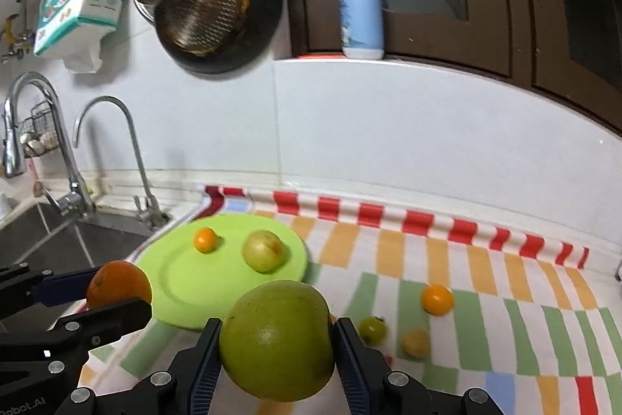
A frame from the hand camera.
With zero at the image's left edge, would a horizontal ruler reading at the small orange fruit near (119,281) exceed one at the yellow-green fruit near (275,350)?
Answer: No
After turning the printed photo 180 degrees, which side of the small orange fruit near (119,281) is the yellow-green fruit near (275,350) on, left or right?
Answer: Left
Starting a slow downward pan at the top of the picture, which would a viewer see before the other: the small orange fruit near (119,281) or the yellow-green fruit near (275,350)?
Answer: The small orange fruit
In a depth map coloured red for near and blue for far, would the small orange fruit near (119,281) be redder than the yellow-green fruit near (275,350)?
Answer: No
Scanning the photo from top to bottom, do you reach the small orange fruit near (119,281) before the yellow-green fruit near (275,350)?
Answer: Yes
